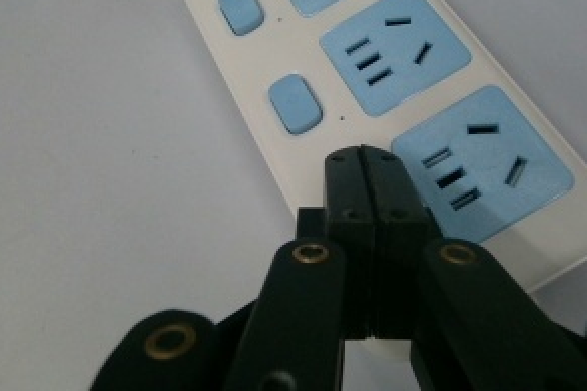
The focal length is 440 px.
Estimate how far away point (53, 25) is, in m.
0.205
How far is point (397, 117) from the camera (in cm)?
12.0
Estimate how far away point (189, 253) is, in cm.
14.9
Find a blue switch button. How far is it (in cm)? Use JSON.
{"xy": [291, 97], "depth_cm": 12.8}
